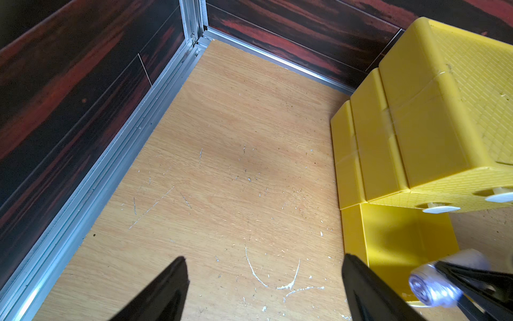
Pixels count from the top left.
what in-plane offset gets the end effector aligned with the yellow drawer at (446, 69) in the wrist cam view
Answer: right 20.8 centimeters, then up 8.5 centimeters
How far off is the yellow drawer at (446, 69) from whoever took this picture?
Answer: roughly 20.3 centimeters
